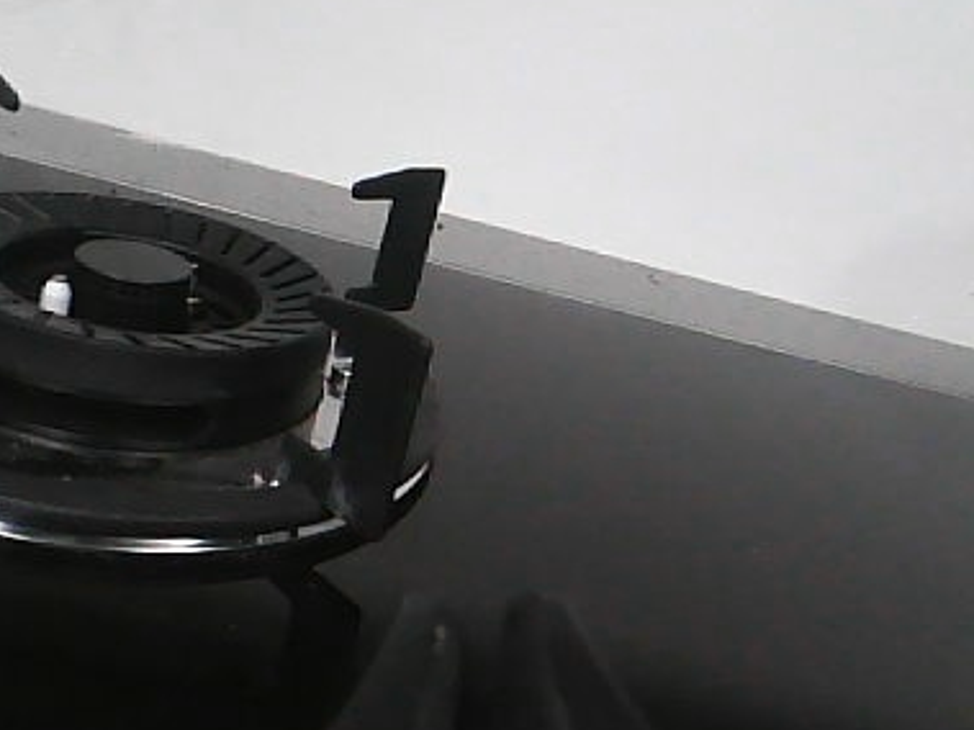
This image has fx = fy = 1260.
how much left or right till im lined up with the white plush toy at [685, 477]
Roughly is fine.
not in view
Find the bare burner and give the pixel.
[88, 314]
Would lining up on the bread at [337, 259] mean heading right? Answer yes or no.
not in frame
